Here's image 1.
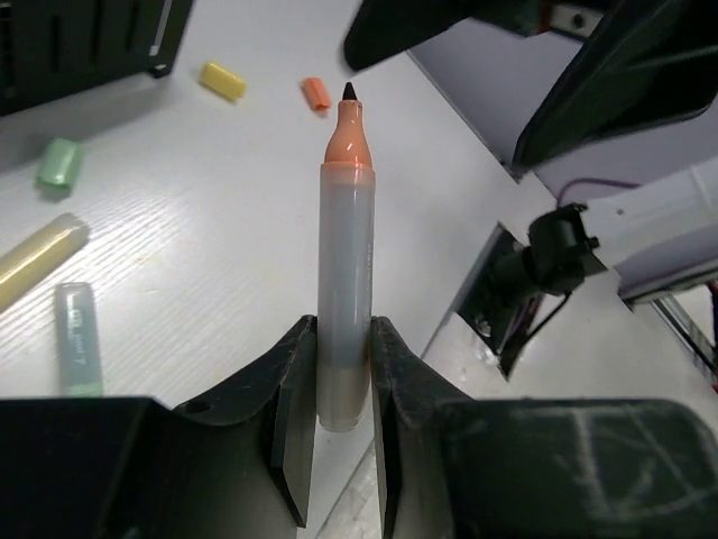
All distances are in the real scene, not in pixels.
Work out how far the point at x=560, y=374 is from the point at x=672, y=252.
334 millimeters
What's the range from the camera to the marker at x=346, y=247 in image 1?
123 millimeters
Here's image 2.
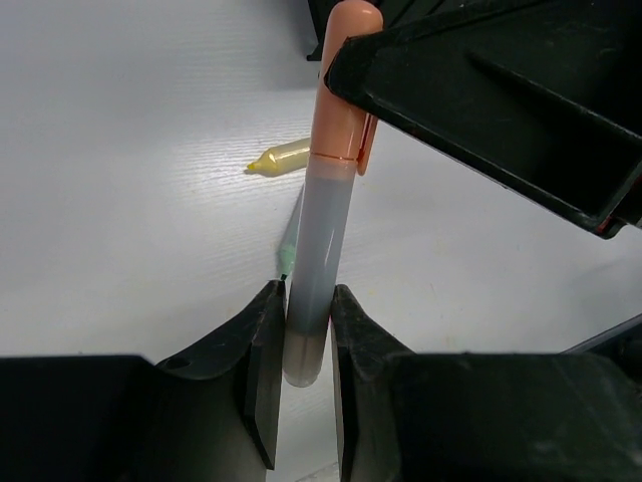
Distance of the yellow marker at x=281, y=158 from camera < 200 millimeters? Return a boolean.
False
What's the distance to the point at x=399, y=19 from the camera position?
354 millimeters
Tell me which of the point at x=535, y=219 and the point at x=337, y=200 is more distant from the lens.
The point at x=535, y=219
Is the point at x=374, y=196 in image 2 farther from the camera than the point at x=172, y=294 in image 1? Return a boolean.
True
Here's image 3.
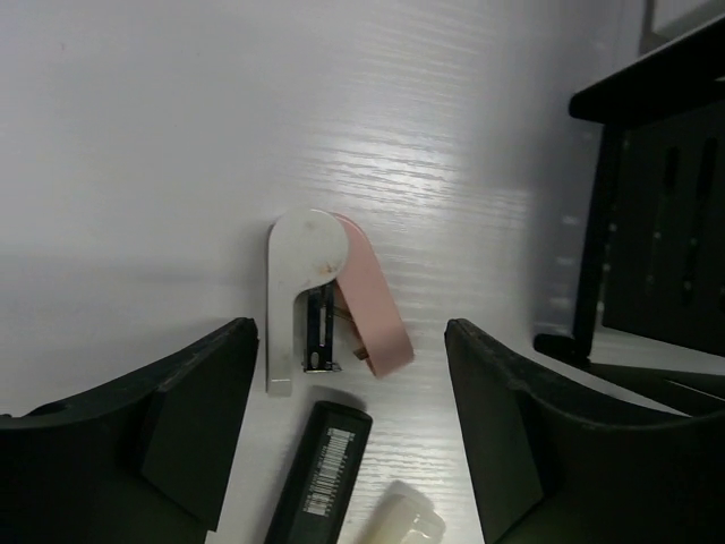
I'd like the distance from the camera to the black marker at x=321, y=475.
159 millimeters
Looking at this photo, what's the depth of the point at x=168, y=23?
151 millimeters
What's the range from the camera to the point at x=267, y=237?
162 millimeters
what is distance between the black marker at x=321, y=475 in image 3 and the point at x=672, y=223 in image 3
145 millimeters
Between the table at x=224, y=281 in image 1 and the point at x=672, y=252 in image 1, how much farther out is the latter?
357 millimeters
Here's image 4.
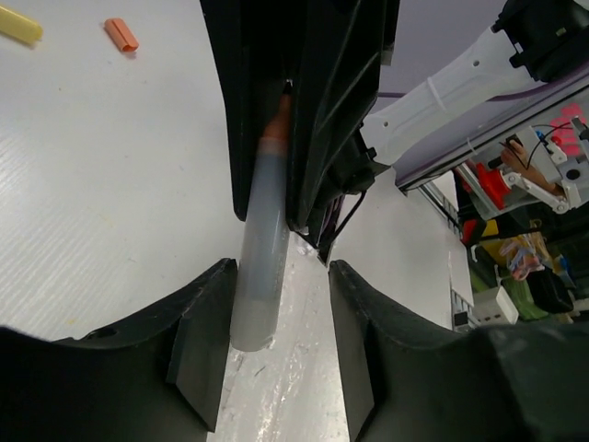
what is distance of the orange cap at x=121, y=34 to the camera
440 millimeters
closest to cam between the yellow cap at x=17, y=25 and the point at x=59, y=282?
The point at x=59, y=282
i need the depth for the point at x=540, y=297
3583 millimeters
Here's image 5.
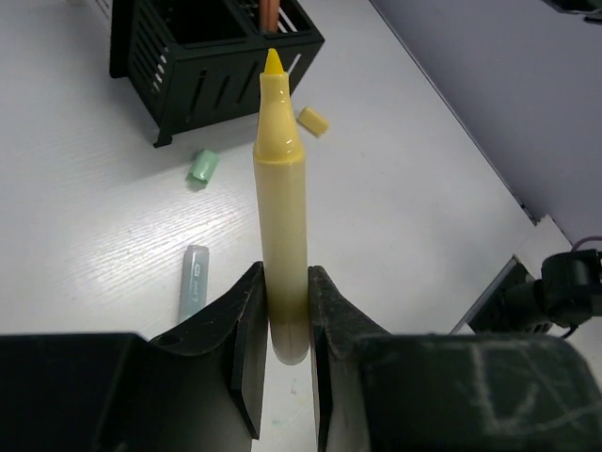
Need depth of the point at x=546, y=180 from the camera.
723 millimeters
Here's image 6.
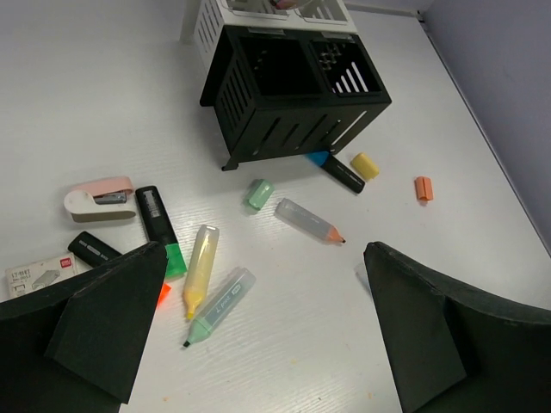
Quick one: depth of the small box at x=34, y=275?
298 millimeters
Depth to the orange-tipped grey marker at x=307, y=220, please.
442 millimeters
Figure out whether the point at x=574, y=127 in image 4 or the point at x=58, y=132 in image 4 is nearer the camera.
The point at x=58, y=132 in image 4
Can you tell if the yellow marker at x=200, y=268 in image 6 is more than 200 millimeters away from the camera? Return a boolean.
True
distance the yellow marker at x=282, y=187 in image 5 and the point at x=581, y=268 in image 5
509 millimeters
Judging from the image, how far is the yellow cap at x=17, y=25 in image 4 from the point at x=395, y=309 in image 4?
453 millimeters
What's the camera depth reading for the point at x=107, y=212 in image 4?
352 millimeters
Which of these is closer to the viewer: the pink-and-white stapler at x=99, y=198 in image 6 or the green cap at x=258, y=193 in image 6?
The pink-and-white stapler
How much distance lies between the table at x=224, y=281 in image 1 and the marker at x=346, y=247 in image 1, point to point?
278 millimeters
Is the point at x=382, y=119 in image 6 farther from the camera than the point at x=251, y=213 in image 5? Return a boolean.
True
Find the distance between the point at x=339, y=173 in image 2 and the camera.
116 millimeters
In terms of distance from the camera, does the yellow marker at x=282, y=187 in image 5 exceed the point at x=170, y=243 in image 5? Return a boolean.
False
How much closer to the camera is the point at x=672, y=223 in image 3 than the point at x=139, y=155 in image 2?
182 millimeters
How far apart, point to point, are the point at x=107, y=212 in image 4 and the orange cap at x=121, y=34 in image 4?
242 millimeters
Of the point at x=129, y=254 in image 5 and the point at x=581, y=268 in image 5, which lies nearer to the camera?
The point at x=129, y=254 in image 5
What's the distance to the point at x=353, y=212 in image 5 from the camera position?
506 millimeters
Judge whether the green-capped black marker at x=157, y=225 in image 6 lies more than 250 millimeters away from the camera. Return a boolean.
True
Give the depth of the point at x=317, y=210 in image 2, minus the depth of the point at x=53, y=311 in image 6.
43 millimeters
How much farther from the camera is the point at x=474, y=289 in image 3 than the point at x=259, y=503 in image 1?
121 millimeters
